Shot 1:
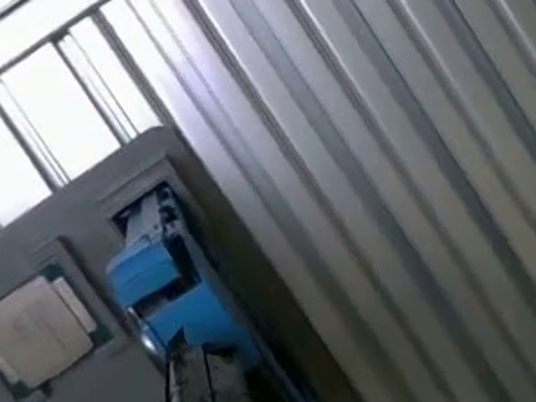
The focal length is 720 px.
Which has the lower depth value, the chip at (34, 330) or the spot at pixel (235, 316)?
spot at pixel (235, 316)
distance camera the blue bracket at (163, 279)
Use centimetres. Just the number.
20.0
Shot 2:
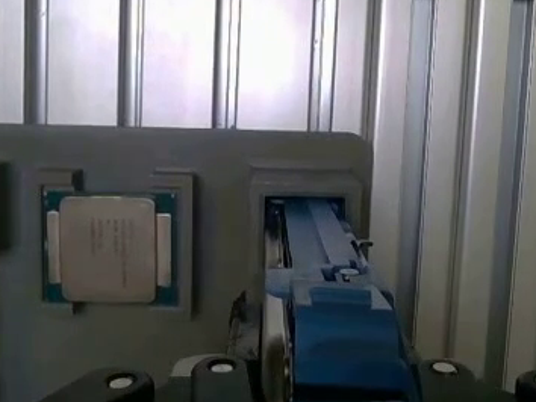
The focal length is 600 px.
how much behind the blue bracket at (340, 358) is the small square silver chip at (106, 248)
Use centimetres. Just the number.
12.0
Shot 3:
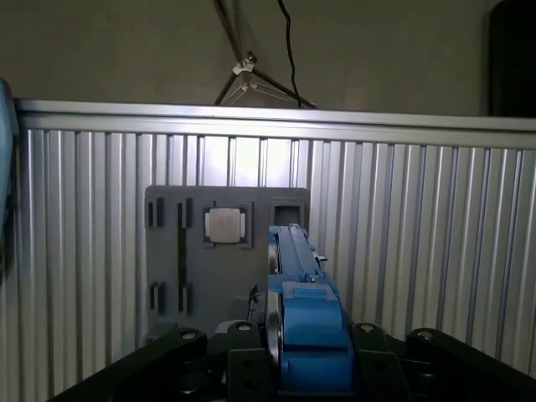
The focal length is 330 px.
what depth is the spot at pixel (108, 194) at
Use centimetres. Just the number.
42.3
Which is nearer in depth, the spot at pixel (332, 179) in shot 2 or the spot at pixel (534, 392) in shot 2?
spot at pixel (534, 392) in shot 2
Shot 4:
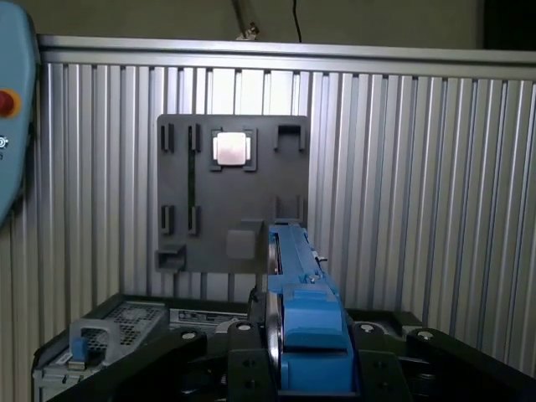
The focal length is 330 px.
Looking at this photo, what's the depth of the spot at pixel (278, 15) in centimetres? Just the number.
120.0
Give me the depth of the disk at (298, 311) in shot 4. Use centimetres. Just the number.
10.9
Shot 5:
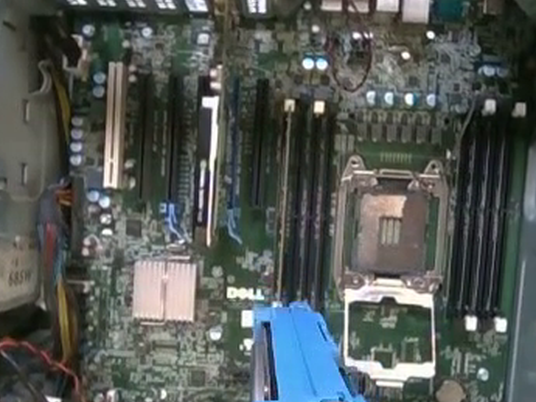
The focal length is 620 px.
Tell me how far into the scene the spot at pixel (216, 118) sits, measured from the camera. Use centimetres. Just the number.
37.6
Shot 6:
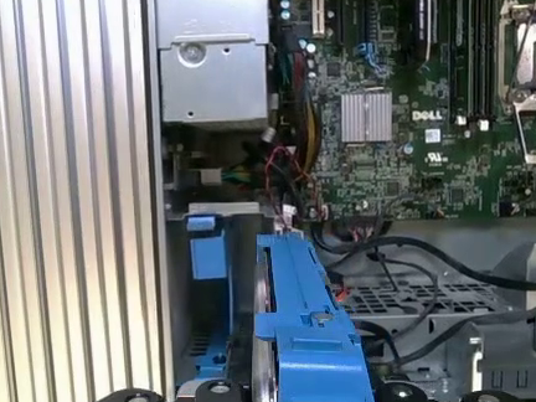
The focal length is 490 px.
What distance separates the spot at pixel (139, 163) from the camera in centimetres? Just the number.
47.1
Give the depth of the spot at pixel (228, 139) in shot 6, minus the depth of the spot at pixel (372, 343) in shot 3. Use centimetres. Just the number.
32.6
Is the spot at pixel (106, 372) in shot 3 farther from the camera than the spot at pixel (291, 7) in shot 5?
no
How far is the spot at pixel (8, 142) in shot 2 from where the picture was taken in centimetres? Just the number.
24.1
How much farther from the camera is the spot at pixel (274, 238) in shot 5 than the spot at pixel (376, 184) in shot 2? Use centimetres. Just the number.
19.2
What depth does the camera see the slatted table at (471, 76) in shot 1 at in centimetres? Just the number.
35.9
